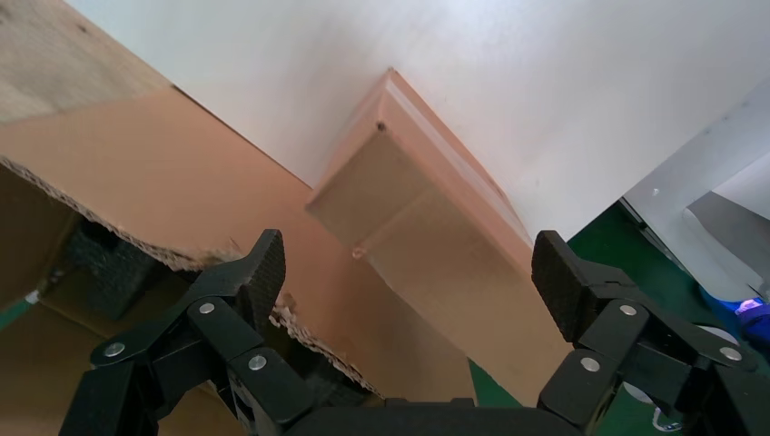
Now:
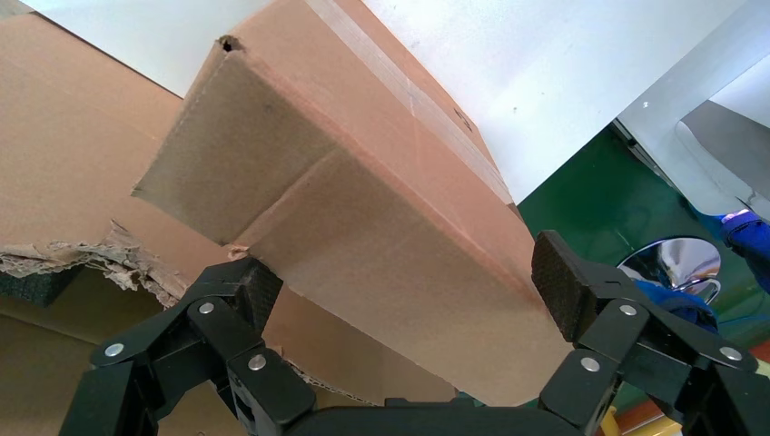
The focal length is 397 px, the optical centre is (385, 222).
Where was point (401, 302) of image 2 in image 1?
[462, 303]
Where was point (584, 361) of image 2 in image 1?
on the gripper
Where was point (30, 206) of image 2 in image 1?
[182, 221]
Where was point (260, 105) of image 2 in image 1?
[396, 159]
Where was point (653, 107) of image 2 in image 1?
[661, 194]
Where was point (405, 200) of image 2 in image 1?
[474, 226]
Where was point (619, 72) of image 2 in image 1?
[625, 160]
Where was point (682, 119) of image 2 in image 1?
[688, 207]
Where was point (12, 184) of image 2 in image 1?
[171, 205]
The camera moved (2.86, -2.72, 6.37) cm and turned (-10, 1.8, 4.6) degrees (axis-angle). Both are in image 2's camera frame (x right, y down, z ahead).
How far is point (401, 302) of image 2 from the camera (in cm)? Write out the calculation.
Same point in image 1: (462, 303)
Lens distortion: small
Without the rotation = (462, 303) rotated by (10, -1.8, -4.6) degrees = (451, 227)
Disparity in y = 227 - 302 = -75 px
Pixels from centre = 227 - 222 = 5 px
Depth = (focal length * move down - pixels from centre * move ahead) / disparity = (397 * (-2.72) - 5 * 6.37) / (-75) = (-1079.84 - 31.85) / (-75) = -1111.69 / (-75) = 14.8 cm
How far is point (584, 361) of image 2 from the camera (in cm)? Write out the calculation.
Same point in image 1: it moves with the camera, so can't triangulate
Depth by eye ≈ 8.4 cm
